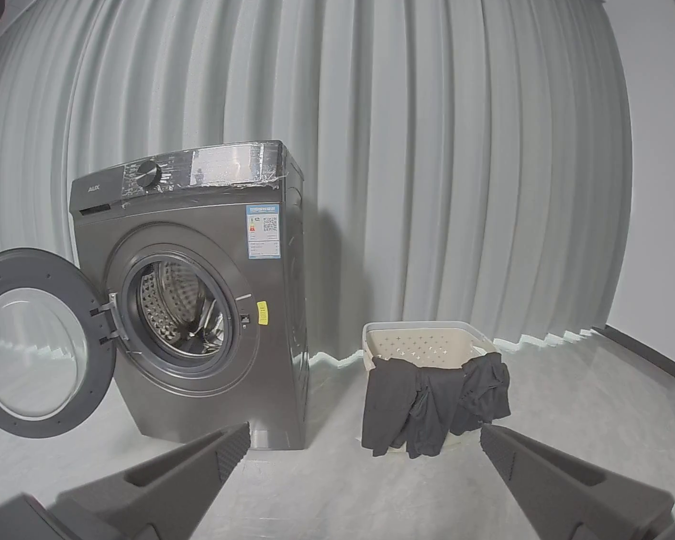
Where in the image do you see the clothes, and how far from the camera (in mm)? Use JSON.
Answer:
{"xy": [431, 404], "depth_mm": 513}

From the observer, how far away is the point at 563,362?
101.6cm

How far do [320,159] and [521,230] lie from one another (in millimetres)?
1080

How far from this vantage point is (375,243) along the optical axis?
110.8 centimetres

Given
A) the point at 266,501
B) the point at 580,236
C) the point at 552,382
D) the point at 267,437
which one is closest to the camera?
the point at 266,501

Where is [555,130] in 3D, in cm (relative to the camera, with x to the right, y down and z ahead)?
(119.1, -83.6, 100.8)

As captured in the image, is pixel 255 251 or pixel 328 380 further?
pixel 328 380

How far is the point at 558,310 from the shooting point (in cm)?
121.8

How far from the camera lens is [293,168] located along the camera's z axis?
0.615m

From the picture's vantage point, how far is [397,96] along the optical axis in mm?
934

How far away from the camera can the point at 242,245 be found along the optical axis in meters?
0.508

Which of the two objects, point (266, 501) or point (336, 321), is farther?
point (336, 321)

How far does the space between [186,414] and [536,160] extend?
1.843 metres

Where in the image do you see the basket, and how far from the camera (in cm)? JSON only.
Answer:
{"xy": [423, 341], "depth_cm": 80.3}

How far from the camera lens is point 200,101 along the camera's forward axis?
872 millimetres

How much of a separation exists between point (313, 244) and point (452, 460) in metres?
0.969

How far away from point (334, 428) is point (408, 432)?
31.1 centimetres

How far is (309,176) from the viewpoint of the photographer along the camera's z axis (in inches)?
39.91

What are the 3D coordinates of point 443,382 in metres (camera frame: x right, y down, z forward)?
(0.260, 0.273, 0.539)
